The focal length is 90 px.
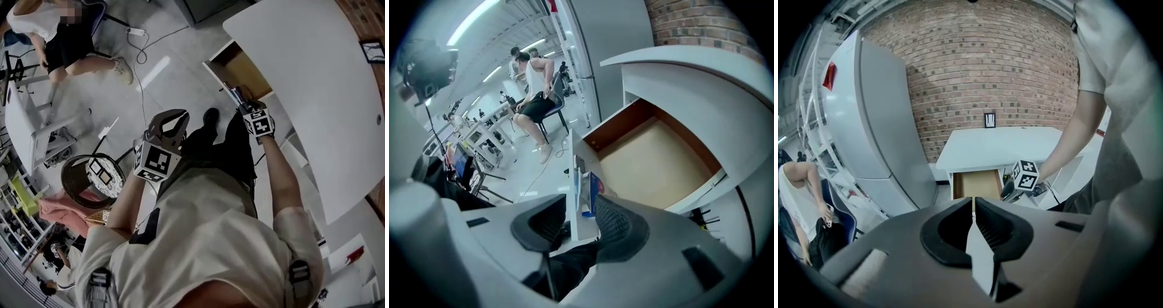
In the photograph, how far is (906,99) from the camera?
61.8 cm

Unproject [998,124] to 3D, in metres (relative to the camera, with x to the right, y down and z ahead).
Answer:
(0.295, -0.304, 0.932)

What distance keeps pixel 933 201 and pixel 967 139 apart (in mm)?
942

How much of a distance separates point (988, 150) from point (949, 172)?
0.830ft

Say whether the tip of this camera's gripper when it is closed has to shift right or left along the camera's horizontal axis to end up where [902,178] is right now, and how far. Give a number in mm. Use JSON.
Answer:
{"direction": "left", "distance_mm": 517}

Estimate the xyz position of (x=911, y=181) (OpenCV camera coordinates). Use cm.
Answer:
(-50.8, 23.9, 66.6)

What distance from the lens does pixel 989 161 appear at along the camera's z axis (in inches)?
16.32

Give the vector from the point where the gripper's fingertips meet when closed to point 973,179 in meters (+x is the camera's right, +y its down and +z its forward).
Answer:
(0.003, 0.135, 0.517)

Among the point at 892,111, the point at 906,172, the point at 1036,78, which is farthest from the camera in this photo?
the point at 1036,78

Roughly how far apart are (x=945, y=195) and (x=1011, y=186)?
3.473 ft

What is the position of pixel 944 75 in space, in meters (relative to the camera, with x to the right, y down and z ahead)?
(-0.248, -0.702, 0.663)

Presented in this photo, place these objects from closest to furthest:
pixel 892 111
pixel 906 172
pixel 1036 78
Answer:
pixel 892 111 → pixel 906 172 → pixel 1036 78

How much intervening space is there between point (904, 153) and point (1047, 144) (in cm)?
106.5

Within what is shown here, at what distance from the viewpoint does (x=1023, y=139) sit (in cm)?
61.7

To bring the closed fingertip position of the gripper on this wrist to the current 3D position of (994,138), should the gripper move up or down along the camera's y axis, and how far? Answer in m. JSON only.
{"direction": "up", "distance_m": 0.167}

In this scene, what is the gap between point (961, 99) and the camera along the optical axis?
2.574 ft

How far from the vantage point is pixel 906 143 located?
644 mm

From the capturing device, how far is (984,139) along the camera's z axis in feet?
2.13

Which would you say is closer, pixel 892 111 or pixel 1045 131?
pixel 892 111

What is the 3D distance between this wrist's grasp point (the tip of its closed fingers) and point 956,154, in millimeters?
394

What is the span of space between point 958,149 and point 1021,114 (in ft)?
2.65

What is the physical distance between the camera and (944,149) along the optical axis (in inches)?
22.05

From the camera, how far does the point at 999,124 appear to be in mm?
932

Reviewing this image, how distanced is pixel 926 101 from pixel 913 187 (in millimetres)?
812

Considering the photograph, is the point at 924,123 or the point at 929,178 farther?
the point at 929,178

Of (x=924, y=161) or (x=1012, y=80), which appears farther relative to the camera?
(x=924, y=161)

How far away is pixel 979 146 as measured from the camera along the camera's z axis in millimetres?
567
